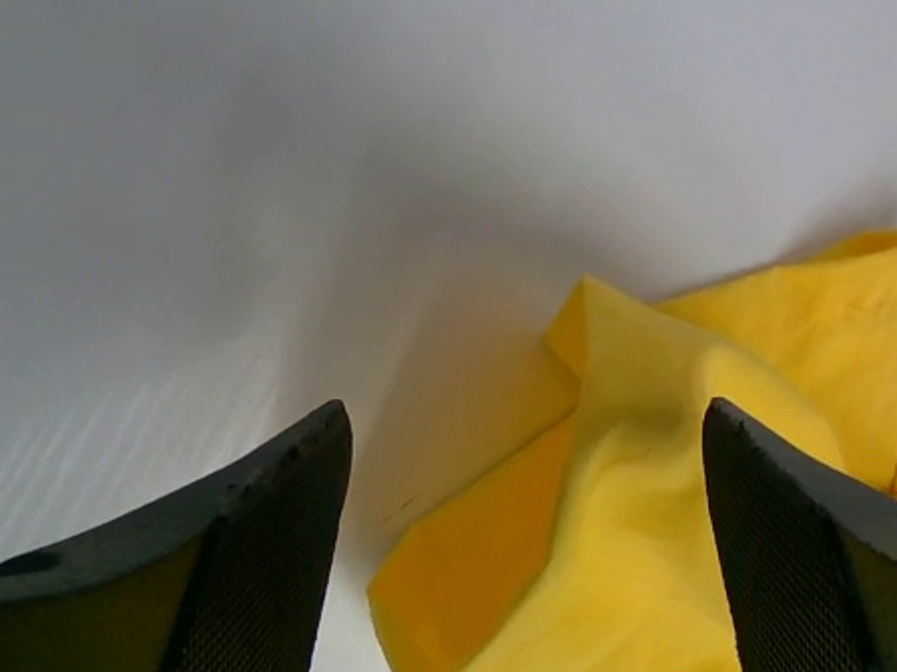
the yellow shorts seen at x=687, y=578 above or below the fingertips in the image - below
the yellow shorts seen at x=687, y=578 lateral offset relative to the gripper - 0.04 m to the right
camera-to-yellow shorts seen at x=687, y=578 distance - 0.21 m
